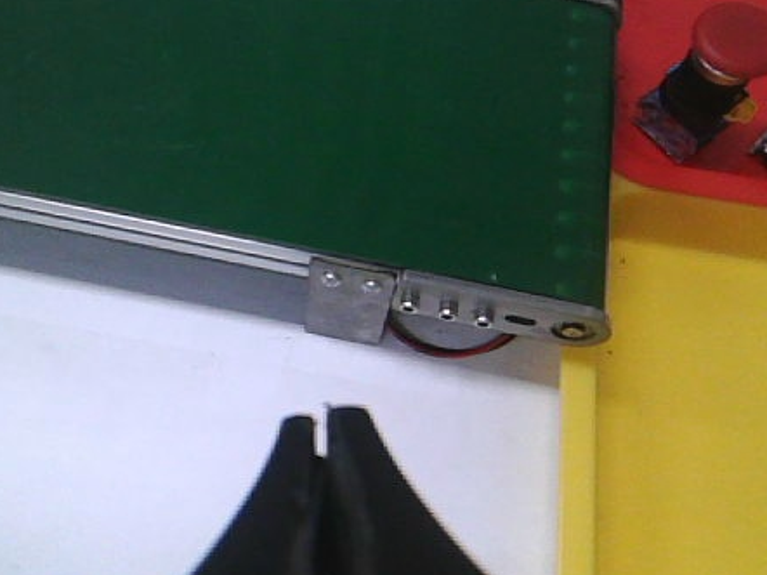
If I add a logo on one half, which half makes it overlap the red-capped push button near [736, 39], right or left?

right

Suppose a robot must pull the yellow tray near [733, 461], not push it, so it ends up further off-centre in the image. Which side of the yellow tray near [733, 461] should the gripper hold, left or right?

right

